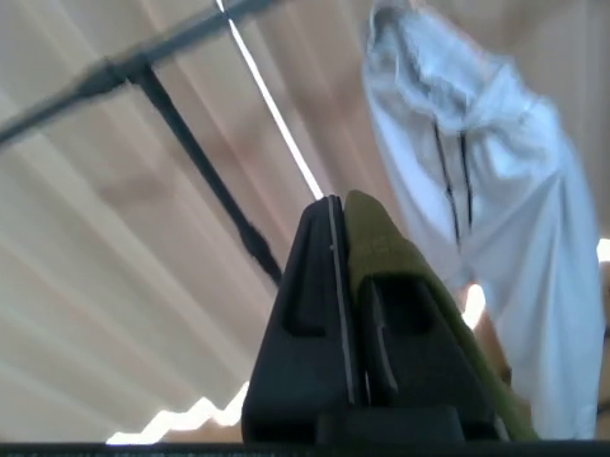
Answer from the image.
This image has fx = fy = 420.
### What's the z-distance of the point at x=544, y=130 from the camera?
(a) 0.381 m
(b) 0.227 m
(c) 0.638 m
(a)

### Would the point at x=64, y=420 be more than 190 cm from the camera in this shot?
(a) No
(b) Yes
(a)

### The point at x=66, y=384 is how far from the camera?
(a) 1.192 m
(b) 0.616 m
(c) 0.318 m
(a)

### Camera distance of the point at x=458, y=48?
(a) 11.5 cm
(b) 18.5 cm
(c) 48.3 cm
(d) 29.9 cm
(c)

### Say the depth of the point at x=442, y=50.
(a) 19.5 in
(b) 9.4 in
(a)

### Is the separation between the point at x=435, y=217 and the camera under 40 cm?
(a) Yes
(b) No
(b)

